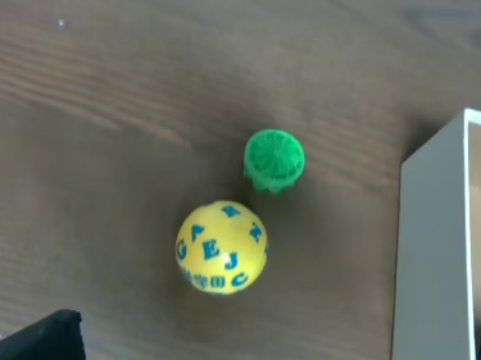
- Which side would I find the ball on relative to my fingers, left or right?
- It's left for the ball.
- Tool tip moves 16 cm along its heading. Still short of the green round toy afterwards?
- yep
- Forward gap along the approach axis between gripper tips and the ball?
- Around 15.9 cm to go.
